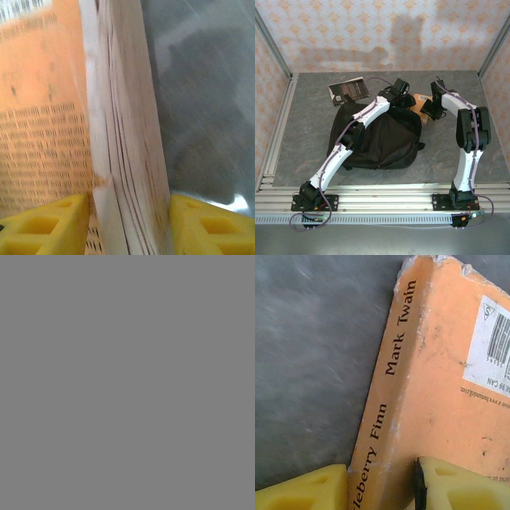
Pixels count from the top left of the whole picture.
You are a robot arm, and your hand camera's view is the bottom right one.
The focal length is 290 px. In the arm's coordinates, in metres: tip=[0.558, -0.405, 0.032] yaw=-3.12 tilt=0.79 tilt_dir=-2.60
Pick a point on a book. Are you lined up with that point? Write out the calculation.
Book: at (461, 393)
Where the gripper would land if it went straight down: (380, 472)
Gap right in the picture: about 0.031 m
Gap up in the picture: about 0.022 m
Picture right, in the arm's axes = (cos(yaw), sin(yaw)) = (cos(-3.12), sin(-3.12)) = (-1.000, -0.022)
Picture up, in the arm's axes = (-sin(yaw), cos(yaw)) = (0.022, -1.000)
Move = gap right * picture right + gap up * picture up = 0.031 * (-1.000, -0.022) + 0.022 * (0.022, -1.000) = (-0.031, -0.023) m
Target = tip + move = (0.558, -0.405) + (-0.031, -0.023) = (0.527, -0.428) m
Distance to move = sqrt((-0.031)^2 + (-0.023)^2) = 0.039 m
Lined up (within 0.02 m)? 0.039 >= 0.02, so no
